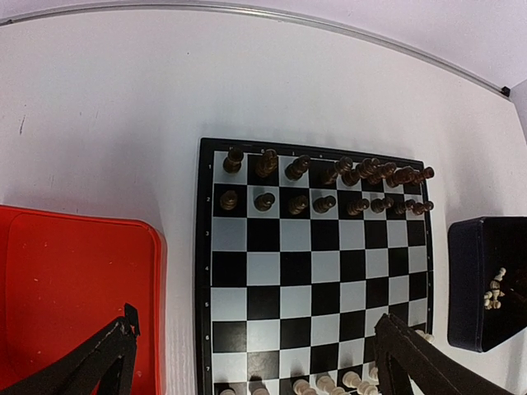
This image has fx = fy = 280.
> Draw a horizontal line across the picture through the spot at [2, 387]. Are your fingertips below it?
No.
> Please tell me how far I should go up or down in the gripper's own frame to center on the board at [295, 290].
4.1 inches down.
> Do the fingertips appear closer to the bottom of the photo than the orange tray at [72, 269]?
Yes.
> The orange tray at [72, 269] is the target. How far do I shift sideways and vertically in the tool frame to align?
7.1 inches to the left, 3.1 inches down.
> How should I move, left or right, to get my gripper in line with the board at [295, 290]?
right
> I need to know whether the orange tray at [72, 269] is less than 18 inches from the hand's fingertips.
Yes.
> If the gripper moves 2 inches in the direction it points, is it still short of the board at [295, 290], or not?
Yes.
